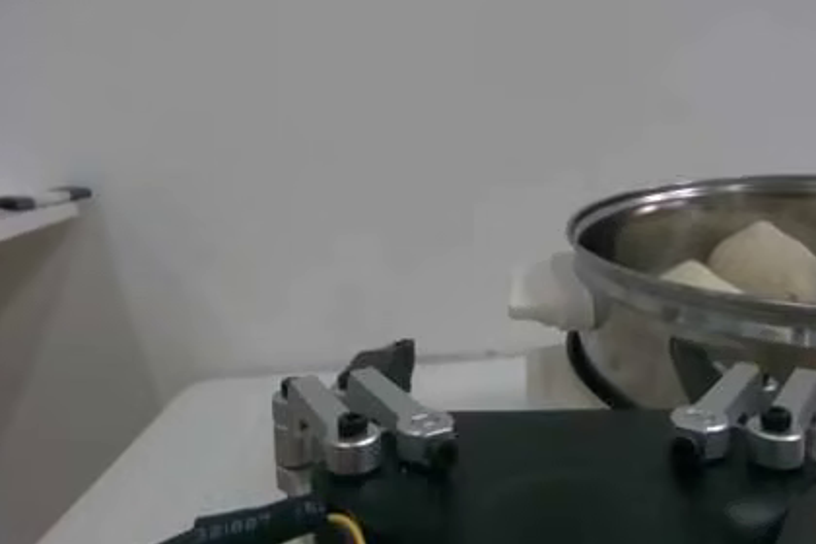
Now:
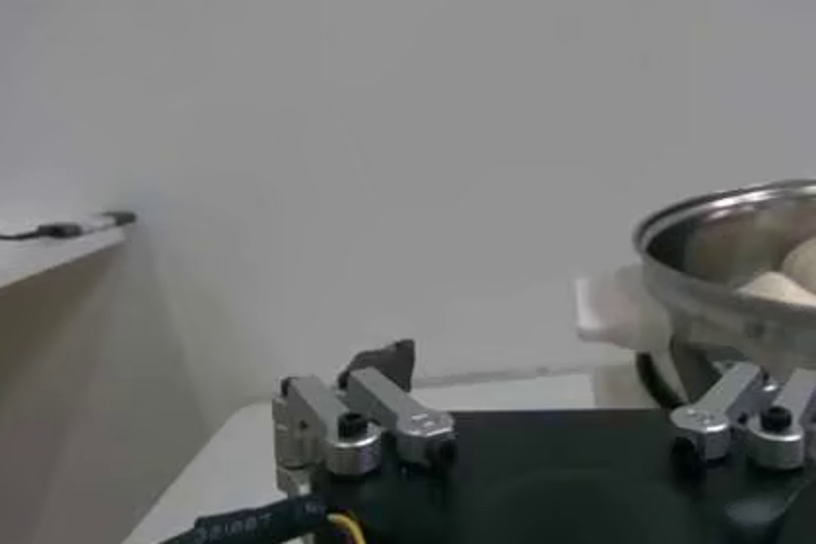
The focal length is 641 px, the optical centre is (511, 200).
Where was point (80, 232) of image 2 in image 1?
[34, 205]
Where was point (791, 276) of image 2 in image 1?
[712, 267]
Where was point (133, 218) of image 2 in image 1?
[88, 194]
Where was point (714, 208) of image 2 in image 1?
[644, 203]
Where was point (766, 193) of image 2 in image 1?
[693, 190]
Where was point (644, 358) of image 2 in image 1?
[573, 339]
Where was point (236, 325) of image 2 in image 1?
[190, 301]
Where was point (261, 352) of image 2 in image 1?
[214, 328]
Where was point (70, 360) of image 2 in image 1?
[20, 332]
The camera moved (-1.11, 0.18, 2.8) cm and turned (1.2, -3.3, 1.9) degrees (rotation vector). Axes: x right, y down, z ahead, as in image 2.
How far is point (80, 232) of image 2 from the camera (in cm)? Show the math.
Match in image 1: (34, 205)
Lens distortion: small
Without the rotation = (34, 205) rotated by (-1.2, 3.3, -1.9) degrees = (89, 233)
Parallax in x = 89 - 80 = 9 px, too small to triangulate
Estimated depth ≈ 60.5 cm
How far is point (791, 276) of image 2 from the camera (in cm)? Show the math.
Match in image 1: (712, 267)
Lens distortion: small
Without the rotation = (712, 267) rotated by (-1.2, 3.3, -1.9) degrees = (756, 275)
Parallax in x = 756 - 791 = -35 px
Pixels from centre = 756 - 511 = 245 px
Depth = (focal length · move right - pixels from centre · move ahead) / parallax = (641 · (-1.11) - 245 · 2.8) / (-35) = (-711.51 - 686) / (-35) = -1397.51 / (-35) = 39.9 cm
